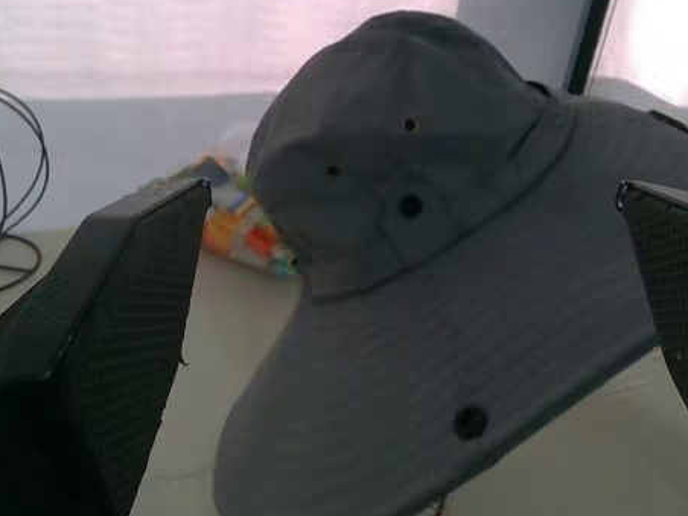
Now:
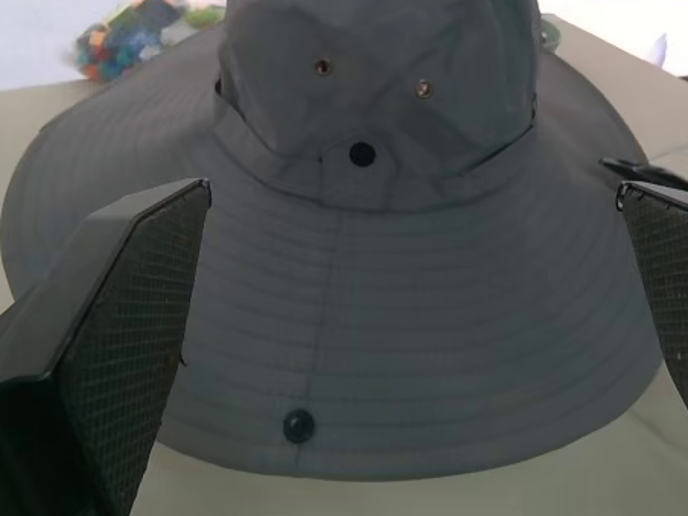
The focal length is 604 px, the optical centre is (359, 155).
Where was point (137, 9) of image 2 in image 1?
[195, 170]
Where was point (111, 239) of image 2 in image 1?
on the gripper
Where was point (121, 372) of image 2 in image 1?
on the gripper
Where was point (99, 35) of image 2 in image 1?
[160, 189]
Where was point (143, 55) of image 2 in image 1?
hidden
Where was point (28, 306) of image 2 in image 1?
on the gripper
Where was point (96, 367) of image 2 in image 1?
on the gripper
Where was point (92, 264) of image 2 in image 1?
on the gripper
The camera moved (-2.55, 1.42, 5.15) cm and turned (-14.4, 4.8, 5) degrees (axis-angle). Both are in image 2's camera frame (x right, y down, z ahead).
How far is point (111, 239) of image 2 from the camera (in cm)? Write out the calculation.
In image 1: it moves with the camera, so can't triangulate
Estimated depth ≈ 7.2 cm
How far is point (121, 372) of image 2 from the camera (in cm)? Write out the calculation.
In image 1: it moves with the camera, so can't triangulate
Estimated depth ≈ 6.9 cm
